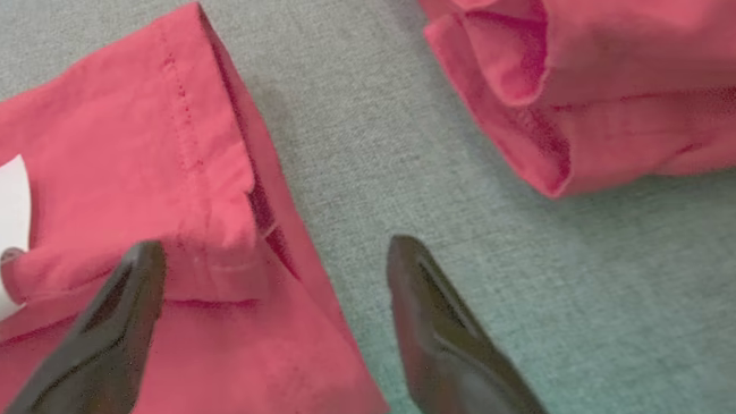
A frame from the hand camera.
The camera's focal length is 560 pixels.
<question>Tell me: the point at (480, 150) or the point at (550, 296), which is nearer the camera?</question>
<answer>The point at (550, 296) sits closer.</answer>
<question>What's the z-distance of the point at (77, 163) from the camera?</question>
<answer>Looks like 142 mm.</answer>
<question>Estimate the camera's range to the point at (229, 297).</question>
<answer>About 125 mm.</answer>
